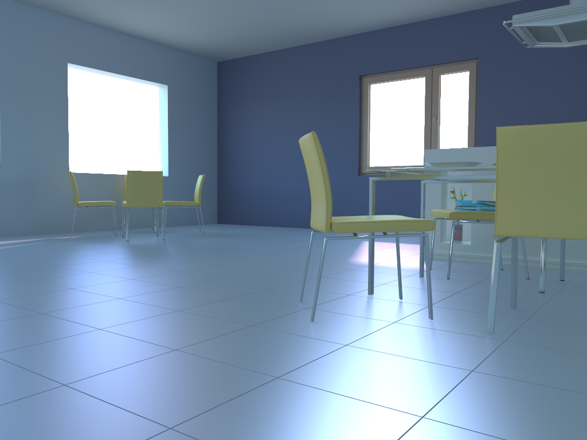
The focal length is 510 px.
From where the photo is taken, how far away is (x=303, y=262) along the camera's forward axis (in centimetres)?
354

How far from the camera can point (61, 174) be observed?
231 inches

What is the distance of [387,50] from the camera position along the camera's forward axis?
618 centimetres

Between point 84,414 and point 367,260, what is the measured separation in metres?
2.72

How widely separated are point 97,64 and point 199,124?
176cm

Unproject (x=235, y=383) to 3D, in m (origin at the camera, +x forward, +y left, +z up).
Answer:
(1.27, 0.14, -0.41)

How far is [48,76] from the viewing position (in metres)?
5.72

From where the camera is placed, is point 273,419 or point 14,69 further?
point 14,69

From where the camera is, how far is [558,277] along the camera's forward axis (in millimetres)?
2932

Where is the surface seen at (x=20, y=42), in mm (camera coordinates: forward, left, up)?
(5457, 2926, 1911)

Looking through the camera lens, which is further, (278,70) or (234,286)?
(278,70)

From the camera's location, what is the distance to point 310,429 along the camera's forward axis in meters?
1.02

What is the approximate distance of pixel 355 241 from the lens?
511 centimetres

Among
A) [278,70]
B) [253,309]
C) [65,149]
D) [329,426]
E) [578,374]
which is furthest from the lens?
[278,70]

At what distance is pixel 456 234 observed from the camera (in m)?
3.58

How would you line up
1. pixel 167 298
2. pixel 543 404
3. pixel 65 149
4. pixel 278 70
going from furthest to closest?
pixel 278 70 → pixel 65 149 → pixel 167 298 → pixel 543 404

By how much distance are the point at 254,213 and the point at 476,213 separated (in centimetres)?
495

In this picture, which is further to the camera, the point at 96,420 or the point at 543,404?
the point at 543,404

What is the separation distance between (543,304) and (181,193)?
19.3 ft

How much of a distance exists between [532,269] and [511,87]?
9.35ft

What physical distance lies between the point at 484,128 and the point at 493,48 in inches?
33.1

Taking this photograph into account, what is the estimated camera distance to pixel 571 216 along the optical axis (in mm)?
1604

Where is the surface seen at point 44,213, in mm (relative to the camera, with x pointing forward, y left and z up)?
(5732, 2808, 68)
